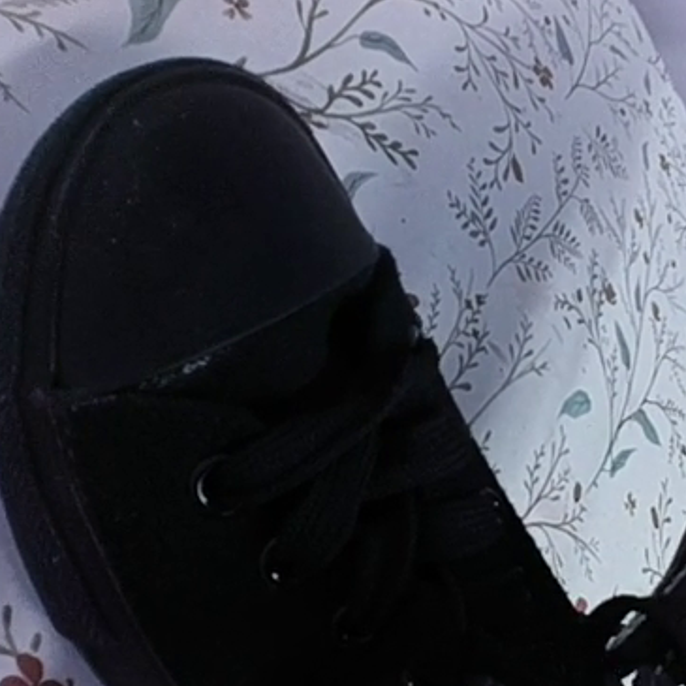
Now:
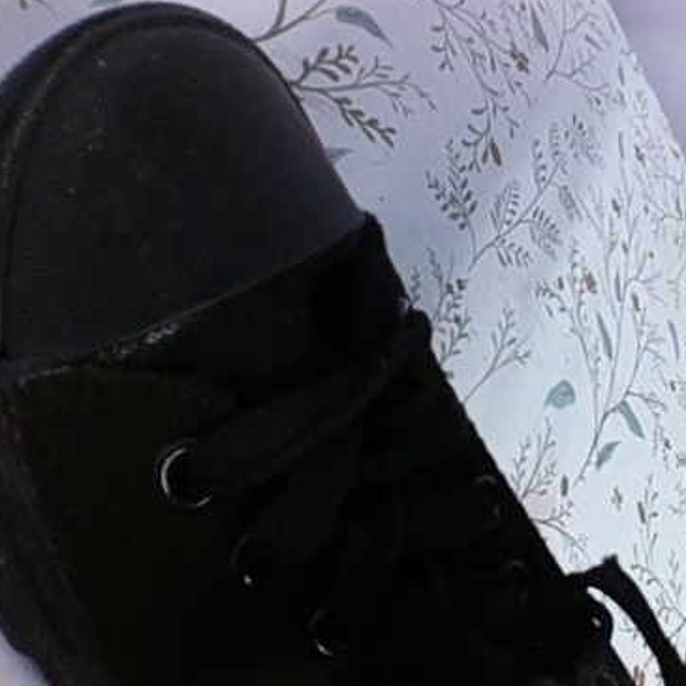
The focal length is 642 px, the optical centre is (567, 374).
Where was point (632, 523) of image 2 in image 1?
[645, 528]
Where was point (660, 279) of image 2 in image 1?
[682, 287]
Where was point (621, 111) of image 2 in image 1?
[646, 121]
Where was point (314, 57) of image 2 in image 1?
[339, 84]
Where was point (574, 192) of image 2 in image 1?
[595, 205]
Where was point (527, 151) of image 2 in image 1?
[548, 166]
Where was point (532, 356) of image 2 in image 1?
[549, 367]
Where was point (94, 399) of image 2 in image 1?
[138, 423]
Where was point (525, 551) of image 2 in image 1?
[526, 559]
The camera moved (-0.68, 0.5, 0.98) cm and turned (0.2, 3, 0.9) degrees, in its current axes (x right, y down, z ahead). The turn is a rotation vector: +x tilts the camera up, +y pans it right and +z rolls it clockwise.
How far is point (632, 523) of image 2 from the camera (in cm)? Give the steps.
Same point in image 1: (645, 528)
Lens distortion: small
Without the rotation = (645, 528) rotated by (-0.2, -3, -0.9) degrees = (614, 529)
Disparity in x = 614 - 632 = -18 px
Pixels from centre = 614 - 567 = 47 px
Depth = (focal length * move right - pixels from centre * move ahead) / disparity = (642 * (-0.68) - 47 * 0.98) / (-18) = (-436.56 - 46.06) / (-18) = -482.62 / (-18) = 26.8 cm
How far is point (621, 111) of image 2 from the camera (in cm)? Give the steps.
Same point in image 1: (646, 121)
Lens distortion: too large to triangulate
Estimated depth ≈ 41.7 cm
